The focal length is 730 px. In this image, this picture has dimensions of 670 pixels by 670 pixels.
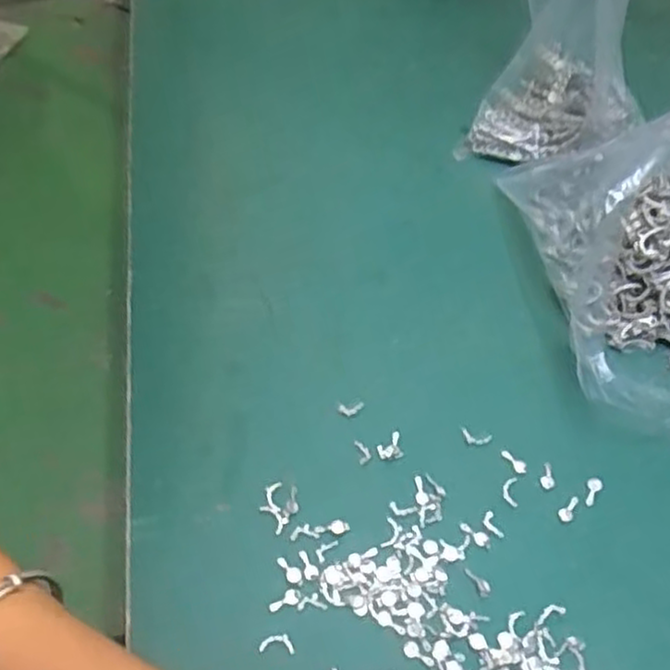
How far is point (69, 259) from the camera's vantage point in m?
1.336

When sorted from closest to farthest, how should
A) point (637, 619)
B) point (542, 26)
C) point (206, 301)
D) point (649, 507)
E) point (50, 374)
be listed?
point (637, 619), point (649, 507), point (206, 301), point (542, 26), point (50, 374)

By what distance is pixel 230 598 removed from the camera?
1.096ft

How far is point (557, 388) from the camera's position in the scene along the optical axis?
0.423 meters

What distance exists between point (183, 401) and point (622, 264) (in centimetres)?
26.9

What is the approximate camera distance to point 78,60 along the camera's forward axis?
62.63 inches

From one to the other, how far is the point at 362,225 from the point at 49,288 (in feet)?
3.232

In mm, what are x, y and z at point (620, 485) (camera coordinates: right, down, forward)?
(150, 81, 393)

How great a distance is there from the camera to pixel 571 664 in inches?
13.07

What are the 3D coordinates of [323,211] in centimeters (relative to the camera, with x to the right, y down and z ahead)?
(-0.8, -7.9, 48.5)

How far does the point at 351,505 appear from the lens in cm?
36.8

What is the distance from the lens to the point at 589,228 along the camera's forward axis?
0.475 metres

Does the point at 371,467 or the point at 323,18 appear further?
the point at 323,18

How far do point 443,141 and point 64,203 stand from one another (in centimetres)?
106.6

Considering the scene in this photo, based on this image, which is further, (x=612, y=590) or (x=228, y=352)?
(x=228, y=352)

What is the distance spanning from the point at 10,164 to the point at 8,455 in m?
0.625

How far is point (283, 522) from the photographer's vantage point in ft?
1.176

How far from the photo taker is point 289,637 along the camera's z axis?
0.327 metres

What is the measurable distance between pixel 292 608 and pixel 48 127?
1.421 meters

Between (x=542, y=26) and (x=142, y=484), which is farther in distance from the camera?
(x=542, y=26)

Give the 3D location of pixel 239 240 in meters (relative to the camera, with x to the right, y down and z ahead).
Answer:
(-0.061, -0.058, 0.466)

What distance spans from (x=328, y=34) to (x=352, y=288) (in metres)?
0.223

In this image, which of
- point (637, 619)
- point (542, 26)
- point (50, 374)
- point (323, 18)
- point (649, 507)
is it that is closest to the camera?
point (637, 619)
